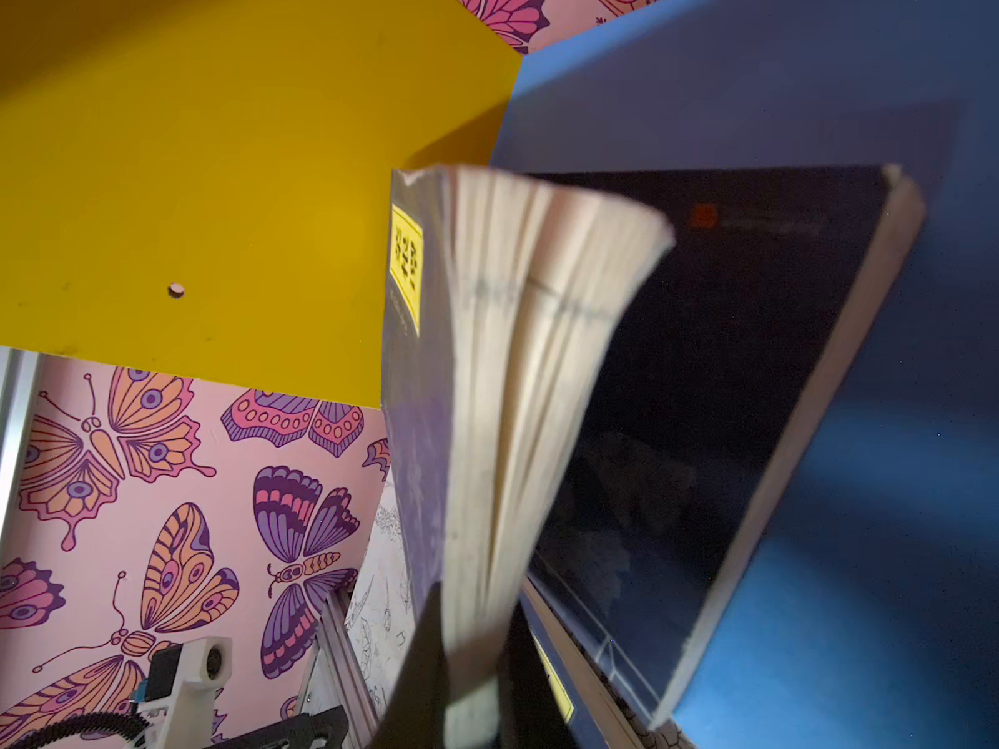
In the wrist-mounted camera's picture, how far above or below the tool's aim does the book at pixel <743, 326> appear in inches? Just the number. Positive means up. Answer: 2.0
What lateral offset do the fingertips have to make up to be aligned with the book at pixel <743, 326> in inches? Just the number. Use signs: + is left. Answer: -2.7
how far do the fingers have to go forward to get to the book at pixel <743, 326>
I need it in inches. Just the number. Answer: 1.3
